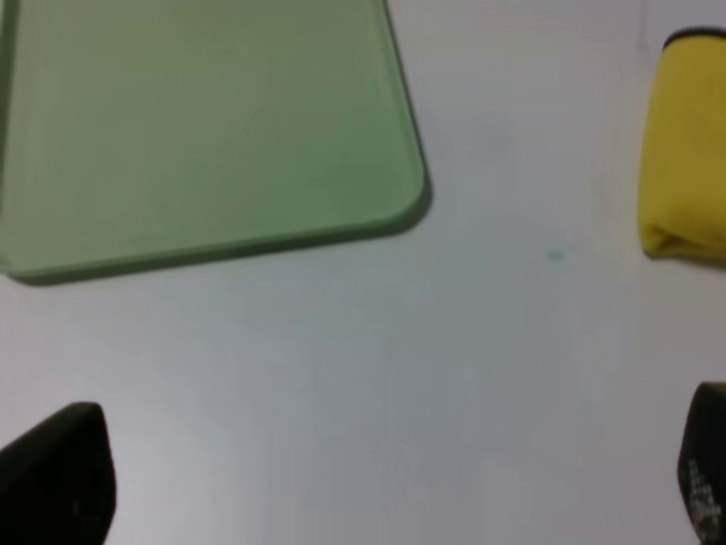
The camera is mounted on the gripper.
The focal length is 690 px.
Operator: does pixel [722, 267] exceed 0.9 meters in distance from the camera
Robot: No.
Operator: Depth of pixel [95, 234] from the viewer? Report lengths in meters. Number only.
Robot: 0.422
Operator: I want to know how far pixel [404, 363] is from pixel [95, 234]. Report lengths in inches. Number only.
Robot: 8.0
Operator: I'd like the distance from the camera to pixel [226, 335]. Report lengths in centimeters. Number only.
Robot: 39.1
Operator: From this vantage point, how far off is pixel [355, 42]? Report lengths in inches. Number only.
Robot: 19.4
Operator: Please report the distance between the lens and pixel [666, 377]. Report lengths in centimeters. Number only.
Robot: 36.9
